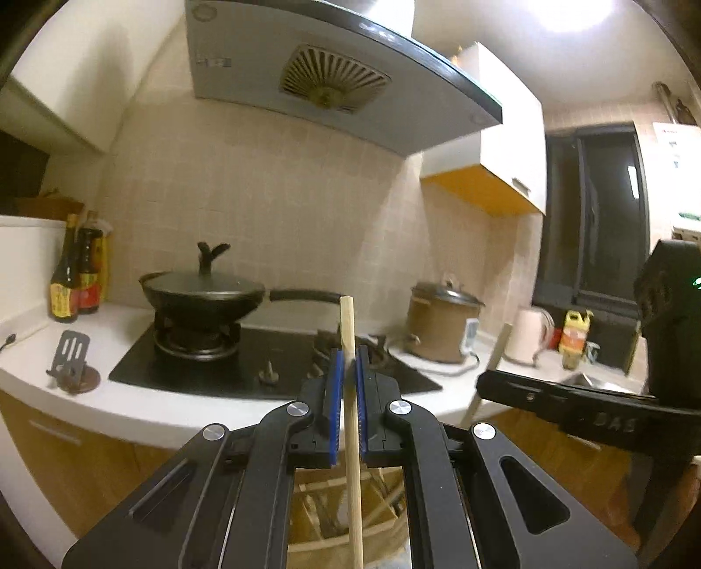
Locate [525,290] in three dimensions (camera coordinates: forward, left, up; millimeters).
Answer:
(1237, -948, 1)

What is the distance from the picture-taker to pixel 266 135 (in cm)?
80.1

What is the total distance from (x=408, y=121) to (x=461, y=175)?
309 millimetres

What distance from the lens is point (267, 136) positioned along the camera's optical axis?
2.632ft

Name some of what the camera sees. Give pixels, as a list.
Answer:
- chopstick [351, 394]

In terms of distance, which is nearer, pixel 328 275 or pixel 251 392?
pixel 251 392

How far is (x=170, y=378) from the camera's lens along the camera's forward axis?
0.386 meters

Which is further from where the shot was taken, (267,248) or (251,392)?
(267,248)

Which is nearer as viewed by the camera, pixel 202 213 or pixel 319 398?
pixel 319 398

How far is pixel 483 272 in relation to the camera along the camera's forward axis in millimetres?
1335

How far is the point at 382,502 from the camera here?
0.749 ft

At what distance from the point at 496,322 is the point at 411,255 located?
22.95 inches

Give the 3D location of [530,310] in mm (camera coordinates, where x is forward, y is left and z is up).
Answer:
(927, -740, -82)

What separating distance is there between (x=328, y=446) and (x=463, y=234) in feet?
4.379

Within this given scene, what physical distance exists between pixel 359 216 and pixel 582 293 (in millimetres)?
1220

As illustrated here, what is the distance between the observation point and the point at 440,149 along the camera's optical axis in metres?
0.970

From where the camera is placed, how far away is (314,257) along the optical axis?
951 mm

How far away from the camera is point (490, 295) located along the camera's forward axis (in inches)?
50.26
